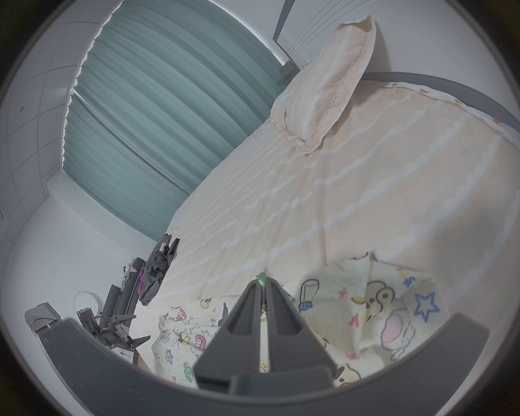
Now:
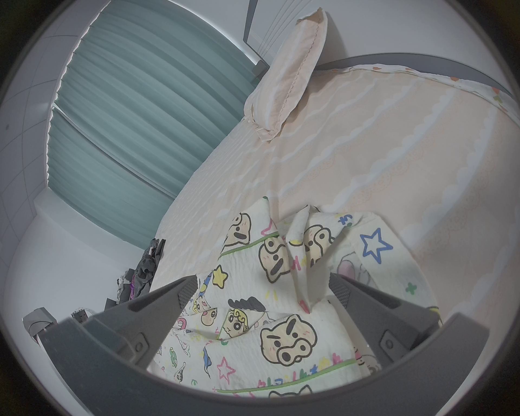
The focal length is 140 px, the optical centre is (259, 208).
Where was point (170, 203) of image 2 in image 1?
[185, 198]
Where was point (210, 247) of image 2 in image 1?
[237, 266]
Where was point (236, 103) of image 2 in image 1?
[260, 103]
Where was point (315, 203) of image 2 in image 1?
[370, 247]
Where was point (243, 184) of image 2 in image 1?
[278, 201]
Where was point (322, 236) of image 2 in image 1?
[385, 295]
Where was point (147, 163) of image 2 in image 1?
[165, 157]
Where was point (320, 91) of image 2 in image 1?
[363, 106]
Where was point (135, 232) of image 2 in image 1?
[147, 223]
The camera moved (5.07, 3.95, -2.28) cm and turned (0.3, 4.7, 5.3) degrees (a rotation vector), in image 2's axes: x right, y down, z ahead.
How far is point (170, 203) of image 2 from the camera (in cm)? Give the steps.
In image 1: (185, 198)
Lens distortion: too large to triangulate
Depth ≈ 171.3 cm
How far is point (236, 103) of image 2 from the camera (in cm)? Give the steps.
In image 1: (260, 103)
Lens distortion: too large to triangulate
Depth ≈ 119.7 cm
